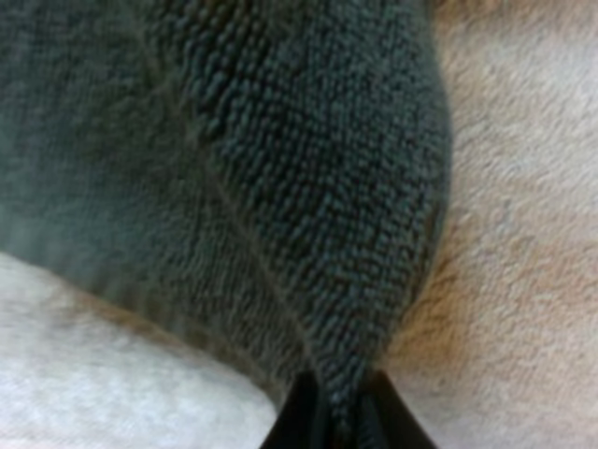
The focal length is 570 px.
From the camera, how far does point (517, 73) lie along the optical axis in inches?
5.96

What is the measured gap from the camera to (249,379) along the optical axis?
0.522 ft

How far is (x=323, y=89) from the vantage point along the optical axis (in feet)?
0.411

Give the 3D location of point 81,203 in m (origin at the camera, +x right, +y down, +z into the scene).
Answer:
(-0.057, -0.008, 0.145)

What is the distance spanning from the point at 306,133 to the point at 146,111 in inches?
1.53

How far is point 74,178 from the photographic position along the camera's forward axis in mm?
143

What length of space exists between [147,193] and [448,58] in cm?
8.5

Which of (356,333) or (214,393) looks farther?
(214,393)

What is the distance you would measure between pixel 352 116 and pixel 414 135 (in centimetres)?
1.7

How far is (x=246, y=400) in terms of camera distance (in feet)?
0.529

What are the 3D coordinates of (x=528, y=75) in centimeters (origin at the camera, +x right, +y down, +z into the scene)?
(5.9, -4.2, 15.2)

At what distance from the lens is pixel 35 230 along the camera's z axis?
14.6 cm

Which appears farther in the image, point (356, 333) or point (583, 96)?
point (583, 96)

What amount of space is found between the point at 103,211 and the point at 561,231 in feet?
0.418

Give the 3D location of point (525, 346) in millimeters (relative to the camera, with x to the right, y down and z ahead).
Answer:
(68, 35, 177)

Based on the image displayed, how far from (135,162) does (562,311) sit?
5.18 inches

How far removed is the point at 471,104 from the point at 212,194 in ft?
0.239

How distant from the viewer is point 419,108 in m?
0.135

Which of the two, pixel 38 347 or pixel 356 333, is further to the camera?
pixel 38 347

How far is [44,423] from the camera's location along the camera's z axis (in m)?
0.168

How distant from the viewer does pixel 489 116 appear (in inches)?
6.07
